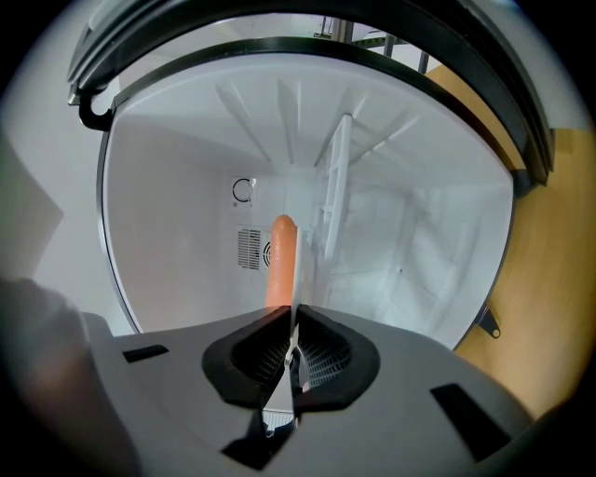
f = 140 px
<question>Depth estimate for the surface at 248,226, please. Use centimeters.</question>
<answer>Roughly 27.6 centimeters.</answer>
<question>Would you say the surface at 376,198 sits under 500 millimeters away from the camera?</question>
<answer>Yes.</answer>
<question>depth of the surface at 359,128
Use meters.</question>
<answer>Roughly 0.091 meters.</answer>
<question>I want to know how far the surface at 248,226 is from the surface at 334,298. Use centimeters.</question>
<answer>Roughly 25.6 centimeters.</answer>
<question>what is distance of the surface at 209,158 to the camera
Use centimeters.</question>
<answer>Roughly 18.0 centimeters.</answer>
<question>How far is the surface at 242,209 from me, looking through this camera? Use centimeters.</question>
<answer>Roughly 26.7 centimeters.</answer>
